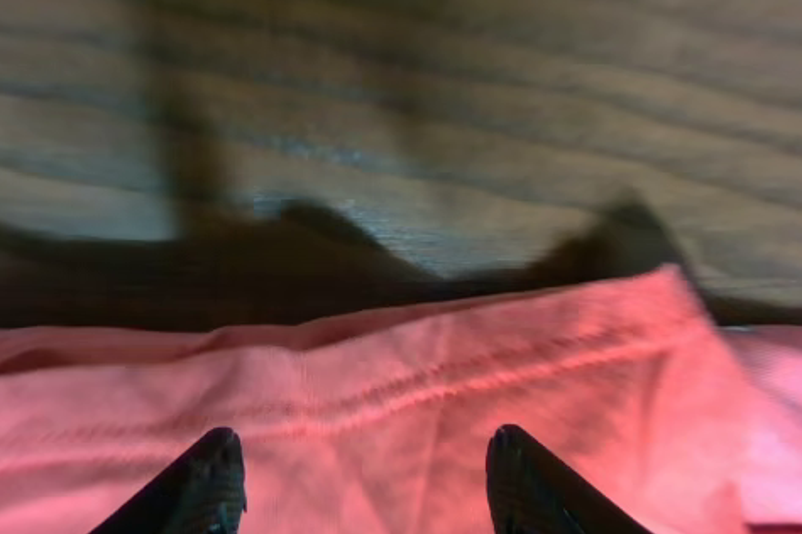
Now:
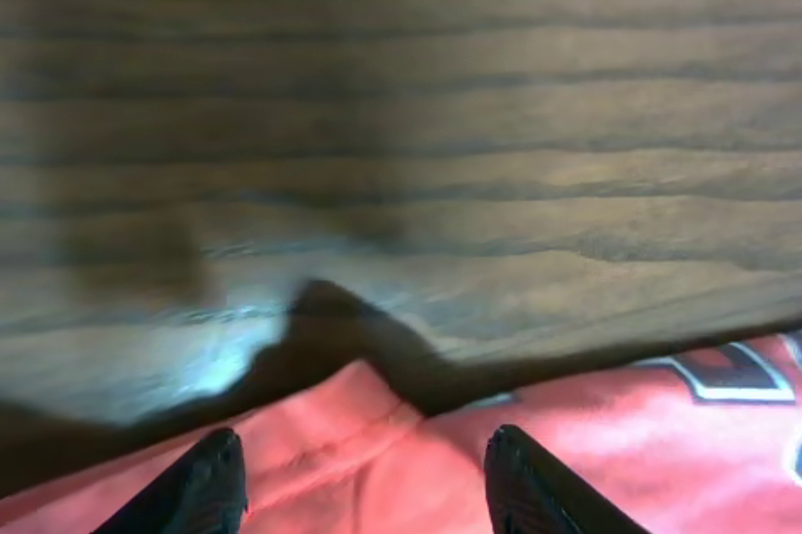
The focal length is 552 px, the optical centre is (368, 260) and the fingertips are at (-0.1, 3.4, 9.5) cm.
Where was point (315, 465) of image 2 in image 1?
[621, 341]
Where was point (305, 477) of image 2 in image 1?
[609, 350]
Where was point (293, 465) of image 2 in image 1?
[600, 338]
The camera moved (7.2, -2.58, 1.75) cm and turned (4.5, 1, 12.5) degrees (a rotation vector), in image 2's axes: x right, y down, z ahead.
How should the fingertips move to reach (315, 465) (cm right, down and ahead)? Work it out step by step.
Same point in image 1: (621, 341)
Lens distortion: small
Without the rotation = (621, 341) rotated by (-4.5, -1, -12.5) degrees = (628, 328)
Parallax in x = 628 − 315 = 313 px
Pixels from centre = 628 − 368 = 260 px
Depth = (focal length × move right − pixels from centre × move ahead) ÷ parallax = (552 × 7.2 − 260 × 1.75) ÷ 313 = (3974.4 − 455) ÷ 313 = 3519.4 ÷ 313 = 11.2 cm
Right of the camera = (x − centre x) × depth ÷ focal length = (315 − 368) × 11.2 ÷ 552 = -1.1 cm
Down from the camera = (y − centre y) × depth ÷ focal length = (465 − 260) × 11.2 ÷ 552 = 4.2 cm
Offset = (right, down, depth) − fingertips = (-1.1, 4.2, 11.2) − (-0.1, 3.4, 9.5) = (-1.0, 0.8, 1.7) cm
Would closing now pinch that exact spot? maybe
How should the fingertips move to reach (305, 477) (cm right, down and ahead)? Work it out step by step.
Same point in image 1: (609, 350)
Lens distortion: small
Without the rotation = (609, 350) rotated by (-4.5, -1, -12.5) degrees = (619, 340)
Parallax in x = 619 − 305 = 314 px
Pixels from centre = 619 − 368 = 251 px
Depth = (focal length × move right − pixels from centre × move ahead) ÷ parallax = (552 × 7.2 − 251 × 1.75) ÷ 314 = (3974.4 − 439.25) ÷ 314 = 3535.15 ÷ 314 = 11.3 cm
Right of the camera = (x − centre x) × depth ÷ focal length = (305 − 368) × 11.3 ÷ 552 = -1.3 cm
Down from the camera = (y − centre y) × depth ÷ focal length = (477 − 260) × 11.3 ÷ 552 = 4.4 cm
Offset = (right, down, depth) − fingertips = (-1.3, 4.4, 11.3) − (-0.1, 3.4, 9.5) = (-1.2, 1.0, 1.8) cm
Would closing now pinch that exact spot? maybe
